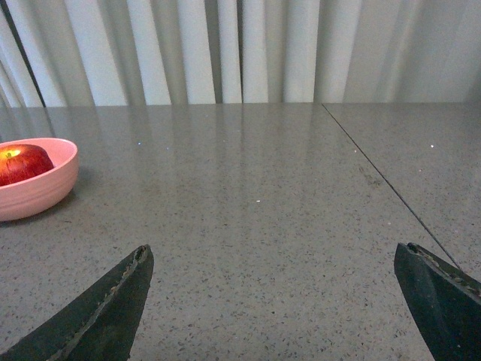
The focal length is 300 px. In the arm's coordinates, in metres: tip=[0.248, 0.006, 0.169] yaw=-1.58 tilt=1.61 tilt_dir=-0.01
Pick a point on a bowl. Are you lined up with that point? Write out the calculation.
Bowl: pixel (34, 192)
Where the gripper would land if lowered vertically: below the image
Offset right in the image: about -0.214 m
Offset up in the image: about 0.174 m
Image right, in the arm's axes = (cos(yaw), sin(yaw)) = (cos(-1.58), sin(-1.58)) = (-0.009, -1.000)
Image up, in the arm's axes = (-sin(yaw), cos(yaw)) = (1.000, -0.009)
Move = offset right * image right + offset up * image up = -0.214 * (-0.009, -1.000) + 0.174 * (1.000, -0.009) = (0.176, 0.212) m
Goal = tip + move = (0.248, 0.006) + (0.176, 0.212) = (0.424, 0.218) m
Distance to move = sqrt(0.176^2 + 0.212^2) = 0.276 m
Lined up (within 0.02 m)? 0.276 >= 0.02, so no
